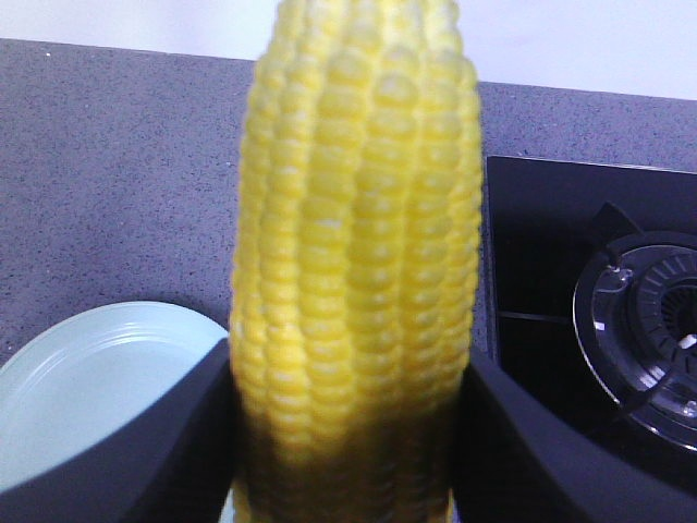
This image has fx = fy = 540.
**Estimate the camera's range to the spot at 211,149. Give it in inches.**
The spot at 211,149 sits about 20.2 inches away.

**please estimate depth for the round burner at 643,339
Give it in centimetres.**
The depth is 38.5 centimetres.

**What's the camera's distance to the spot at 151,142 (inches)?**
It's roughly 20.5 inches from the lens.

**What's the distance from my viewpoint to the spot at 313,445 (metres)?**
It's 0.094 metres away.

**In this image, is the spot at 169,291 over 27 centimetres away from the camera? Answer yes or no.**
Yes

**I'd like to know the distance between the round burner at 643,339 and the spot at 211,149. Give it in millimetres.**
Best guess: 394 millimetres.

